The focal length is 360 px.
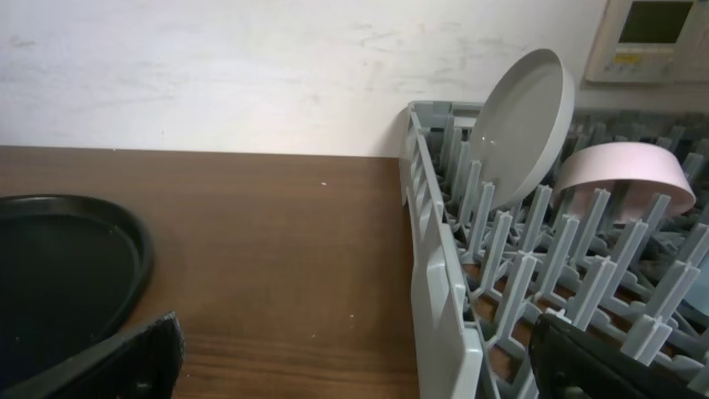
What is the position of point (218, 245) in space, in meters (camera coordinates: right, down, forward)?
(-0.150, 0.054, 0.406)

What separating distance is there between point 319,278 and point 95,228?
279 mm

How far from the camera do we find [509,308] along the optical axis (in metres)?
0.26

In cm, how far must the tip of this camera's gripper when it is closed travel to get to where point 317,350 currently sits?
21.4

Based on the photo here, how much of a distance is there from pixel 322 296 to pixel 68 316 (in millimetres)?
222

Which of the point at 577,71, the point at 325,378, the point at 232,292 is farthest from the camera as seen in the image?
the point at 577,71

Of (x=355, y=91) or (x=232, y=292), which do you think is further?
(x=355, y=91)

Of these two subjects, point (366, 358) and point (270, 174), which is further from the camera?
point (270, 174)

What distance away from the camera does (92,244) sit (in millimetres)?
396

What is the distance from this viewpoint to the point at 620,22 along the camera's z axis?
50.8 centimetres

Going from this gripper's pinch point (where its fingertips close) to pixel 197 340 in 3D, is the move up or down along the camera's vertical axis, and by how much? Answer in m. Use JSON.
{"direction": "down", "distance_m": 0.082}

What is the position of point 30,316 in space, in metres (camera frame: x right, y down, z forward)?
(-0.279, 0.103, 0.309)

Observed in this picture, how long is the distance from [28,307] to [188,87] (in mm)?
387

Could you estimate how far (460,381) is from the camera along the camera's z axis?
176mm

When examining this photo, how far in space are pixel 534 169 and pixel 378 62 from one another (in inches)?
12.71

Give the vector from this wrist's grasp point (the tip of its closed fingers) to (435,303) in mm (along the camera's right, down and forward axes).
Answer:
(55, 33, 136)

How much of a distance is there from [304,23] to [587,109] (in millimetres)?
445

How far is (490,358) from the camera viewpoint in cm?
27.0

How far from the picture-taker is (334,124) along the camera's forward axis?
0.61 meters

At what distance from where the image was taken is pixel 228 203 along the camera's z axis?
485mm

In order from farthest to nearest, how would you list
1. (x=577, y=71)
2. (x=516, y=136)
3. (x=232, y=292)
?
(x=577, y=71) → (x=516, y=136) → (x=232, y=292)

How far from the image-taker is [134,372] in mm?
76

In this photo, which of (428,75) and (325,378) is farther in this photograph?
(428,75)

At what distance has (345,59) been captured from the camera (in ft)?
1.82

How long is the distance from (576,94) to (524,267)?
46.8 centimetres

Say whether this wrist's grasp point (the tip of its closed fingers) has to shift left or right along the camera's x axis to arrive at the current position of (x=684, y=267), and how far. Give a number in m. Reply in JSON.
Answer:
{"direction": "right", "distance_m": 0.219}

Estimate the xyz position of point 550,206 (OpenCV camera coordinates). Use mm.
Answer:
(237, 10, 427)
